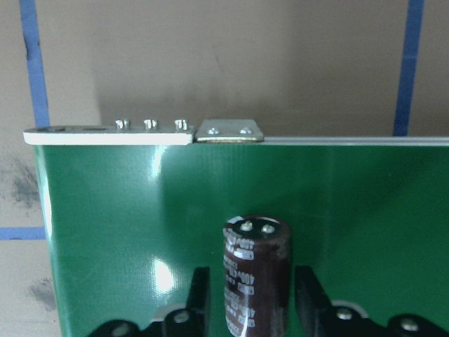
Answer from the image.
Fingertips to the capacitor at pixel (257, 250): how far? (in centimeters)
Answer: about 3.5 centimeters
